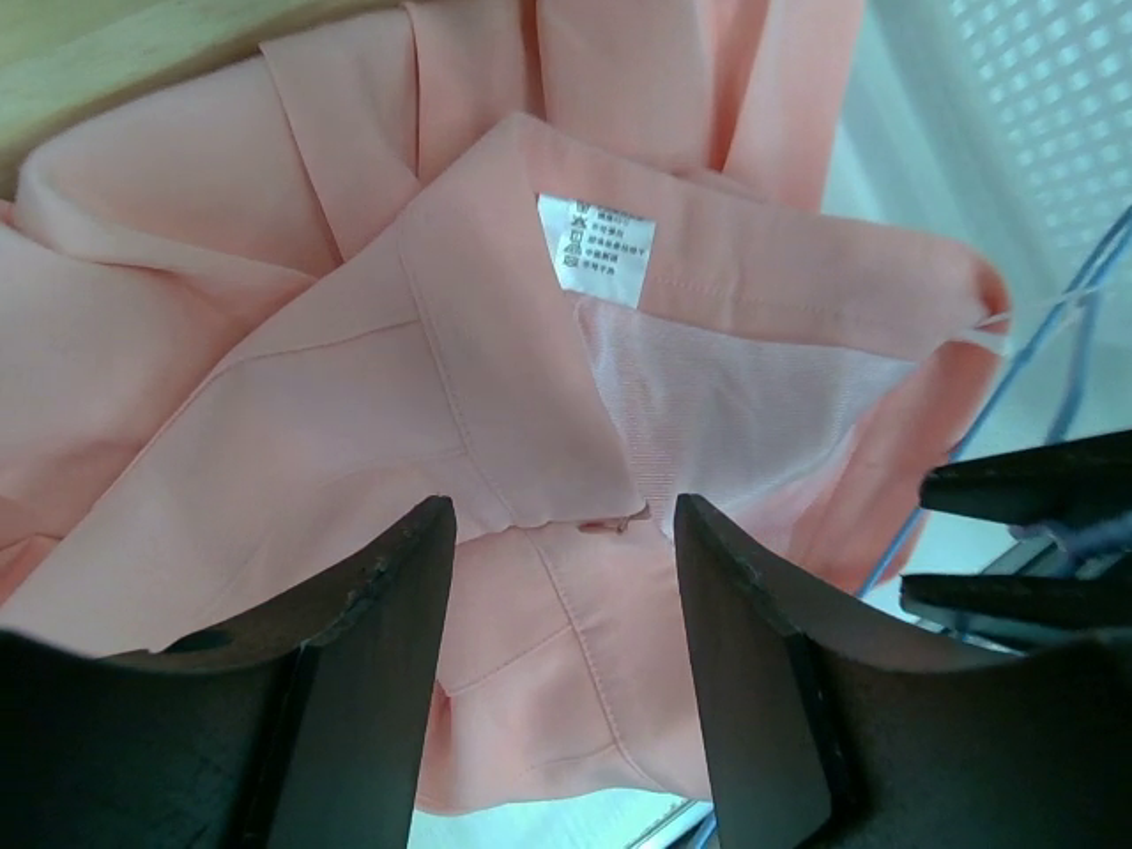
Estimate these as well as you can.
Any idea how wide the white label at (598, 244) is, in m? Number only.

0.032

